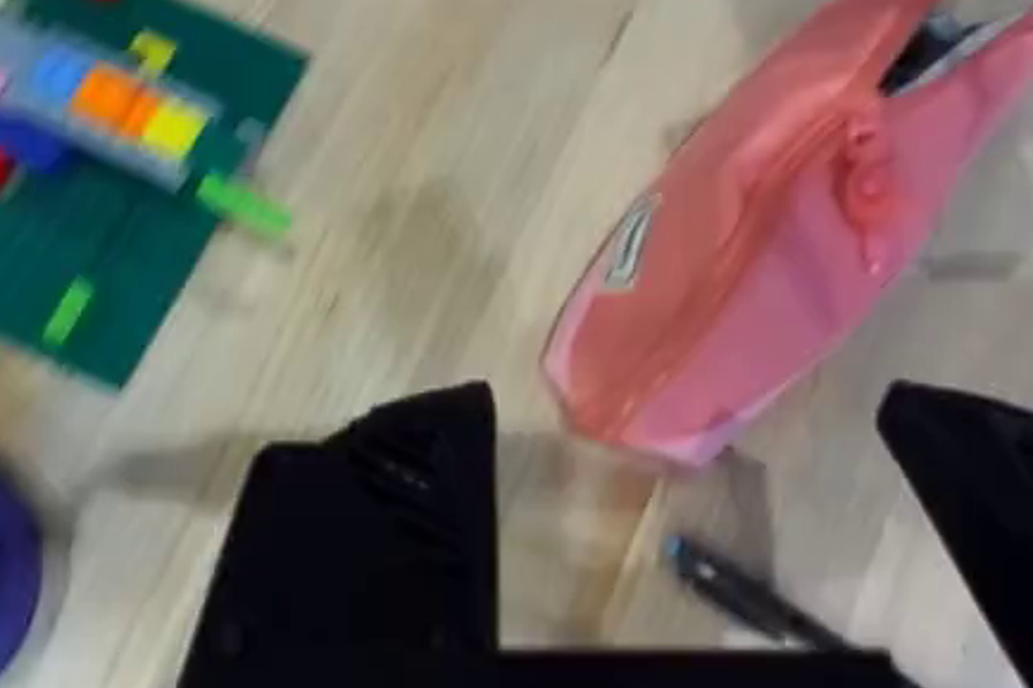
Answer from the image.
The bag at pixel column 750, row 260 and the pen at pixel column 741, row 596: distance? I get 13.5 centimeters.
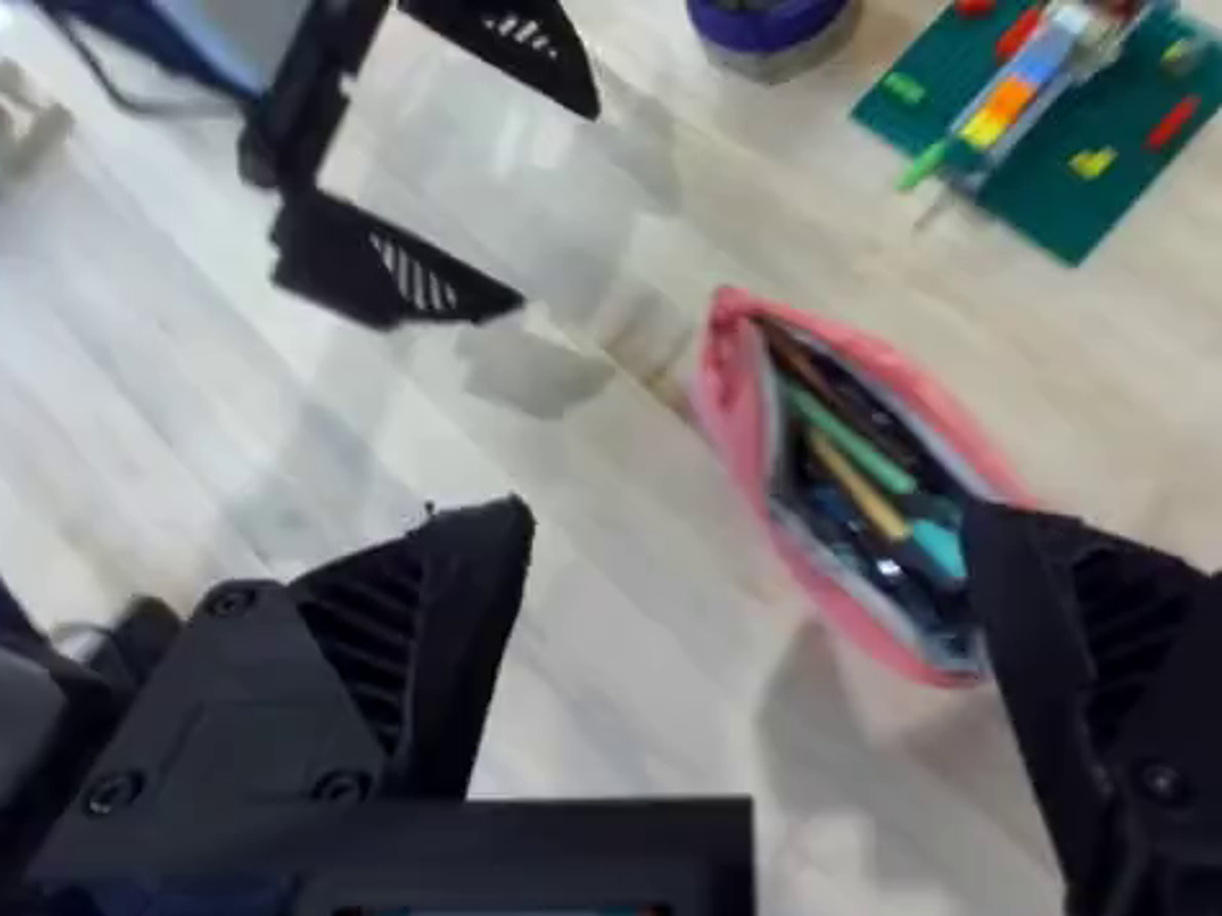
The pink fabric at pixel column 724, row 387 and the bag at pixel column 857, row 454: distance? I get 7.5 centimeters.
